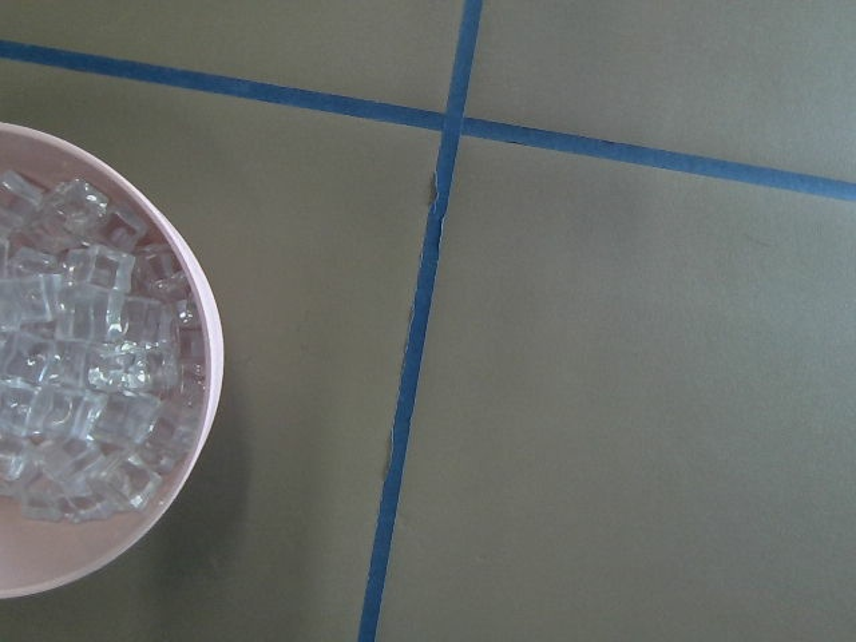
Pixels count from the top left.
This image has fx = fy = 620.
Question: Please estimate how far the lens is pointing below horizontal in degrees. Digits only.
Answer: 88

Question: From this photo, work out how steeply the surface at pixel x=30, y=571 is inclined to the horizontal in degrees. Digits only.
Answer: 73

